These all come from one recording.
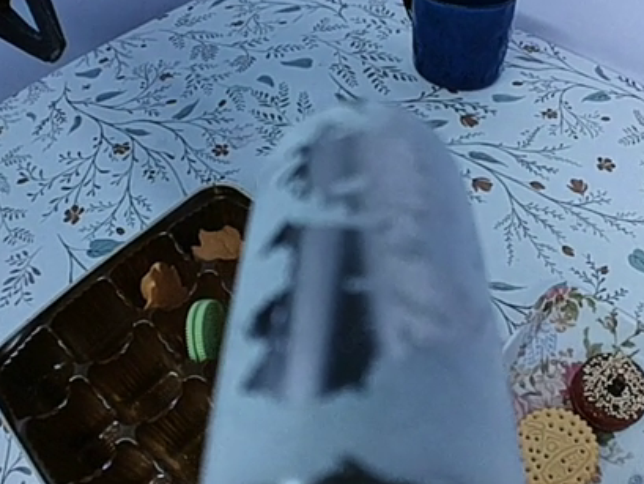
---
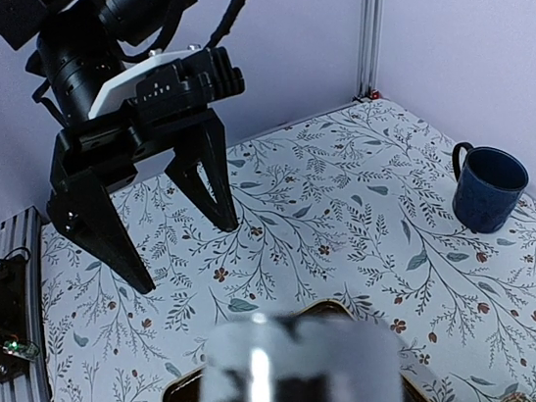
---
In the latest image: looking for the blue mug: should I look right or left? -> right
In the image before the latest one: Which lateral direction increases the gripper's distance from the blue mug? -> left
